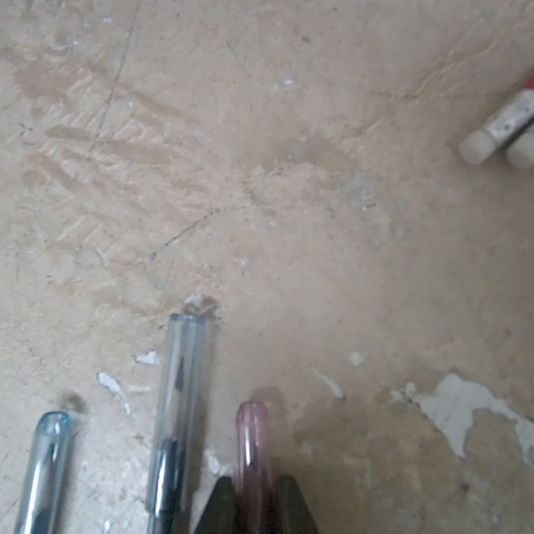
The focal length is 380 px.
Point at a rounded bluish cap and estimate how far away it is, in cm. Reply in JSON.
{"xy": [47, 462], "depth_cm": 10.1}
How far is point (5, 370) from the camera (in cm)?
11.0
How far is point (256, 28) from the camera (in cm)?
11.0
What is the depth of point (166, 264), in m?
0.107
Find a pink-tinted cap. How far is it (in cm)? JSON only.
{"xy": [251, 433], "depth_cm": 9.7}
